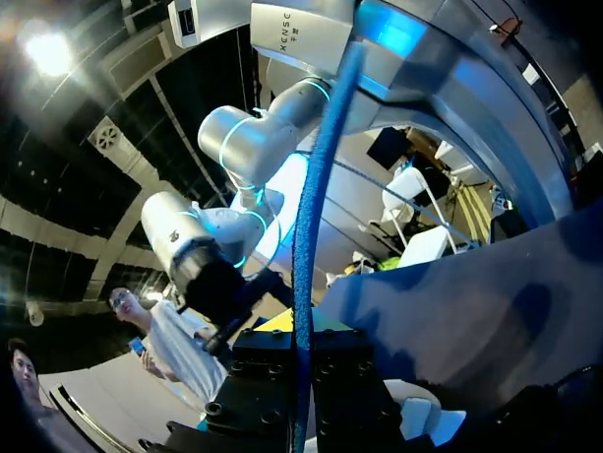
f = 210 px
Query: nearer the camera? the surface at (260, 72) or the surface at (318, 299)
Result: the surface at (318, 299)
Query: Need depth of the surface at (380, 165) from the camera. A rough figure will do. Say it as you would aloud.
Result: two hundred forty-nine centimetres
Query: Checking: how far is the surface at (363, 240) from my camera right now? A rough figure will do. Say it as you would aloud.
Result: two hundred twenty-one centimetres
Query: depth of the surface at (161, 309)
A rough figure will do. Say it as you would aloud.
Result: eighty-six centimetres
